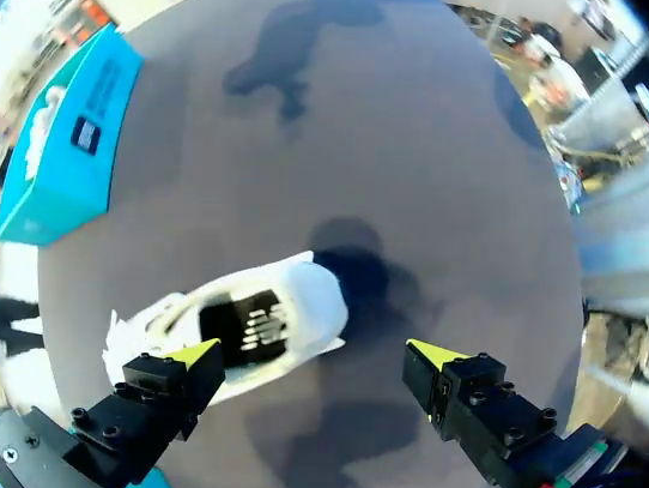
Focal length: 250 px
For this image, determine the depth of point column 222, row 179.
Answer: 25.9 cm
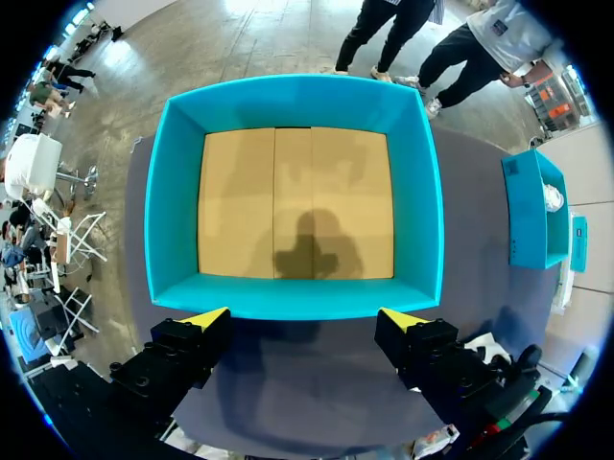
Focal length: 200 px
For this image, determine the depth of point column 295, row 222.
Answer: 33.8 cm
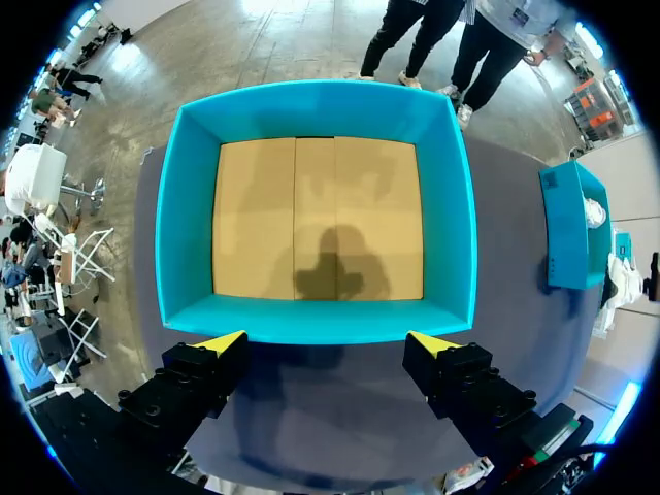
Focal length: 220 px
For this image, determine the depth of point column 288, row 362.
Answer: 34.2 cm
